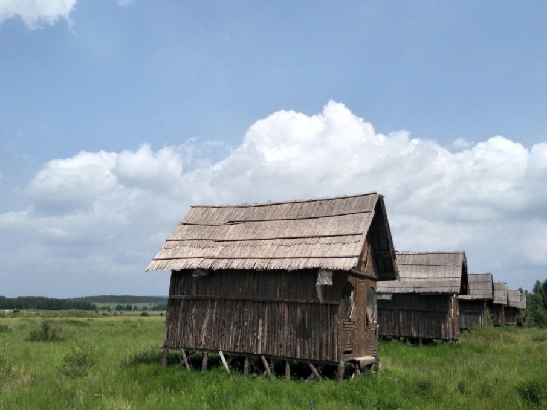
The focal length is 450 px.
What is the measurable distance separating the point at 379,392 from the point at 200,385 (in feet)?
15.6

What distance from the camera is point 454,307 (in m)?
25.5

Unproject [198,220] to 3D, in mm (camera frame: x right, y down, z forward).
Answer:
(-2824, 584, 16832)

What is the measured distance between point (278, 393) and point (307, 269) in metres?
3.46

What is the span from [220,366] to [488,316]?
93.4ft

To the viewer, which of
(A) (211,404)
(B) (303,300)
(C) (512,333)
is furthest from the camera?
(C) (512,333)

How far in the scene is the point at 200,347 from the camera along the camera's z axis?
46.5ft

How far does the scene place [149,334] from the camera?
2960cm

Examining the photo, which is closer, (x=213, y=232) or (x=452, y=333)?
(x=213, y=232)

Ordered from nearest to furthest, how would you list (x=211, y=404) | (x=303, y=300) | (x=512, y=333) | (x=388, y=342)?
1. (x=211, y=404)
2. (x=303, y=300)
3. (x=388, y=342)
4. (x=512, y=333)

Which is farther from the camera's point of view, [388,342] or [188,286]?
[388,342]

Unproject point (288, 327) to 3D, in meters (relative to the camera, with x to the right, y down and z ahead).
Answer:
(0.44, 3.56, 12.98)

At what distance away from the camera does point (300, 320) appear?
12.8 meters

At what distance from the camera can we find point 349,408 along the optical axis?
9372mm

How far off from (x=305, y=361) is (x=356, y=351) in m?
1.79

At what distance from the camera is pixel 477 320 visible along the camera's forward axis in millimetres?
33414

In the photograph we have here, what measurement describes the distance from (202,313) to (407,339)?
14.6 meters

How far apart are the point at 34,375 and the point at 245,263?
650cm

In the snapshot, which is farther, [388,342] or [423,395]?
[388,342]

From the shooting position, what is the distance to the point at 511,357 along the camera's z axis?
56.7 feet

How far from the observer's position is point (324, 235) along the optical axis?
1349 cm

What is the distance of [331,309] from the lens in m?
12.6

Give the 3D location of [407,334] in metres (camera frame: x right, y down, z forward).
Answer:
(7.27, 7.03, 24.34)
